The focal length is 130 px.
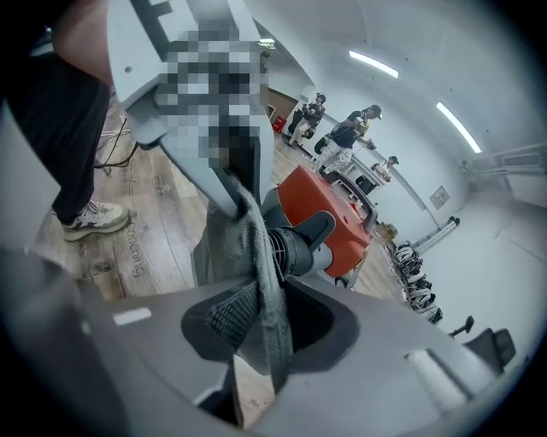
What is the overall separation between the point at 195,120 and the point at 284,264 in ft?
0.48

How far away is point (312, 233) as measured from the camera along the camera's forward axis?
0.465 feet

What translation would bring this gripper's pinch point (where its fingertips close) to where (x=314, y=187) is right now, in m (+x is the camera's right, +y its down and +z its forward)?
(0.069, -0.091, 0.078)

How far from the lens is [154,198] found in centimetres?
44.1

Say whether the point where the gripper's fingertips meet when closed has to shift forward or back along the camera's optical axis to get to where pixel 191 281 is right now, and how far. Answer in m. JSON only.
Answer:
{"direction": "forward", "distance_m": 0.244}

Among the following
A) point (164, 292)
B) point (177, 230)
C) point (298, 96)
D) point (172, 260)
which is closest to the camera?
point (164, 292)

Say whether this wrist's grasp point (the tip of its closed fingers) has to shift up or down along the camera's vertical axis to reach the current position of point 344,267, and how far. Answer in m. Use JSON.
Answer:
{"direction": "down", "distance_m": 0.029}

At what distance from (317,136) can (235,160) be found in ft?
16.34

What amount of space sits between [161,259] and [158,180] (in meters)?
0.40

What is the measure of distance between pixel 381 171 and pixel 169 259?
14.932ft

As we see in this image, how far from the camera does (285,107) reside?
4.28m

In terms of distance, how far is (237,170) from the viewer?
0.14 m

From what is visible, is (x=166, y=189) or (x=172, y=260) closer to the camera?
(x=172, y=260)

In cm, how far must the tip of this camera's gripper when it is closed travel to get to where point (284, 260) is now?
2.7

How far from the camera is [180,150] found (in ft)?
0.25

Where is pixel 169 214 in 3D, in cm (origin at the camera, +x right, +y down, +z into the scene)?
(-42.2, 0.6, 44.7)

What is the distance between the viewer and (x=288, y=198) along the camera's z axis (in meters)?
0.21

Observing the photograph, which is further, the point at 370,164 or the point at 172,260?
the point at 370,164

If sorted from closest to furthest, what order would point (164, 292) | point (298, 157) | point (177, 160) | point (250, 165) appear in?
point (177, 160)
point (250, 165)
point (164, 292)
point (298, 157)

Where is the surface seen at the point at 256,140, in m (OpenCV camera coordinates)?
(-0.015, -0.069, 0.112)

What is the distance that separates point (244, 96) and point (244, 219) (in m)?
0.11

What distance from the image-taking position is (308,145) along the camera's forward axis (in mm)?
4324

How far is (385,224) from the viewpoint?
288.3 cm

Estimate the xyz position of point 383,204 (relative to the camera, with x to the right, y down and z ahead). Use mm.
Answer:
(3273, -258, 3152)

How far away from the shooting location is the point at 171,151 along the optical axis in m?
0.07

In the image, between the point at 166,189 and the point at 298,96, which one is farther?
the point at 298,96

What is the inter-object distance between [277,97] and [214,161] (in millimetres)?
6358
